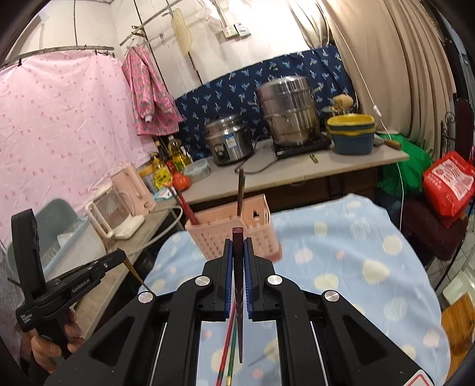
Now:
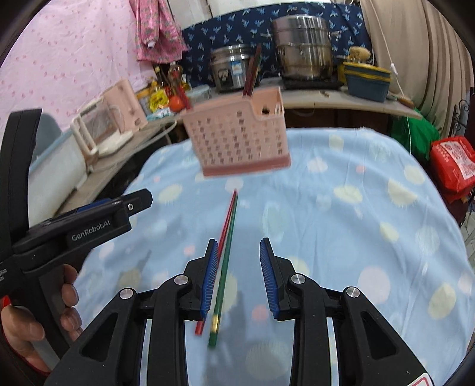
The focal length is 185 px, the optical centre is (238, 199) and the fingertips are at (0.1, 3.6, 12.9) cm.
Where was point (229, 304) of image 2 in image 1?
[237, 369]
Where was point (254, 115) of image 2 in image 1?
[245, 229]
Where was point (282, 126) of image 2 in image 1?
[270, 232]
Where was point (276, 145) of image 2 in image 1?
[267, 247]
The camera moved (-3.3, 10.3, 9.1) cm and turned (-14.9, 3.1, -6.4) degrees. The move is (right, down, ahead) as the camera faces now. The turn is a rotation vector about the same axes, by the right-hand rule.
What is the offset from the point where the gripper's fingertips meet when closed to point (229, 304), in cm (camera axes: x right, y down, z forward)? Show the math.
In image 1: (237, 369)
Lens distortion: too large to triangulate
Depth: about 18.9 cm
Right of the camera: about -1.1 cm
Down from the camera: about 12.2 cm
From the fingertips = (right, down, depth) - fingertips = (-1.1, 12.2, 18.9) - (0.1, 3.6, 12.9) = (-1.2, 8.6, 6.0) cm
If I closed now, would that point be between the fingertips? no
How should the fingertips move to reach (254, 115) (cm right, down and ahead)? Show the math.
In image 1: (245, 229)
Lens distortion: too large to triangulate
Depth: about 28.3 cm
Right of the camera: about 2.6 cm
Down from the camera: about -14.1 cm
From the fingertips = (right, down, depth) - fingertips = (2.6, -14.1, 28.3) - (0.1, 3.6, 12.9) = (2.5, -17.7, 15.4) cm
If I closed now, would that point be between the fingertips? no
